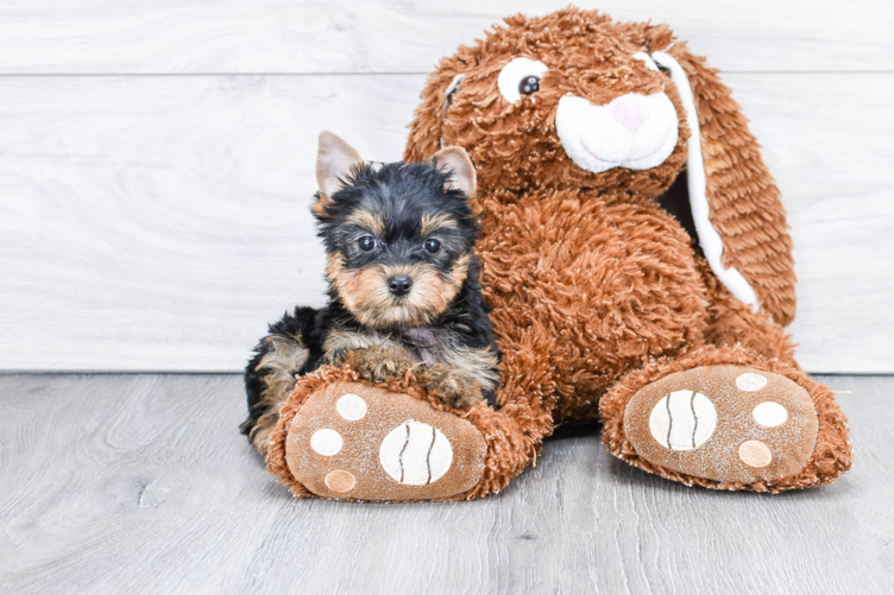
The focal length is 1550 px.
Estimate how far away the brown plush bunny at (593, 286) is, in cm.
81.9
